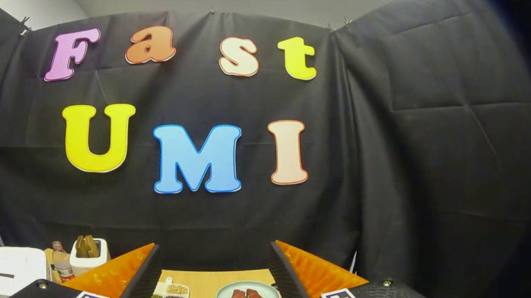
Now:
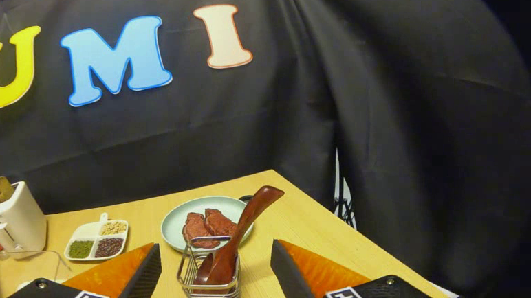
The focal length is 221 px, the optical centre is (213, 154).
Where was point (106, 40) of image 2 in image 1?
[193, 142]
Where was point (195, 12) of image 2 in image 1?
[269, 126]
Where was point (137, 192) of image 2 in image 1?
[191, 265]
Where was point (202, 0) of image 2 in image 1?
[277, 111]
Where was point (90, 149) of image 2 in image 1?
[163, 227]
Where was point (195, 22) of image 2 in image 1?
[268, 136]
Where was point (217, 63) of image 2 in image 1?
[279, 179]
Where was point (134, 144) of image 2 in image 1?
[200, 231]
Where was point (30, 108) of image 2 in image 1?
[117, 179]
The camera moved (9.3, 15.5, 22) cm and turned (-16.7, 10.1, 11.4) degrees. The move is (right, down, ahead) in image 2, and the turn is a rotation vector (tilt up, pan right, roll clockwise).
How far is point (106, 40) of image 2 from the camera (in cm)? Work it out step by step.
Match in image 1: (193, 142)
Lens distortion: too large to triangulate
Depth ~ 57.9 cm
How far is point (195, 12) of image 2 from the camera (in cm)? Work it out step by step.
Match in image 1: (269, 126)
Lens distortion: too large to triangulate
Depth ~ 63.4 cm
